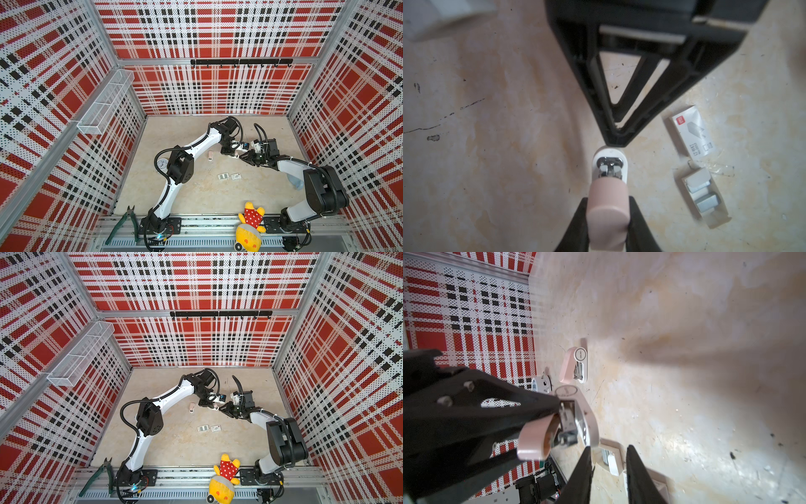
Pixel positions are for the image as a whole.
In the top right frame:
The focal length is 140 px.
- the staples located at (698, 181)_width: 2.1 cm
- the open card tray located at (718, 217) camera depth: 16.9 cm
- true length of the staples located at (698, 181): 3.0 cm
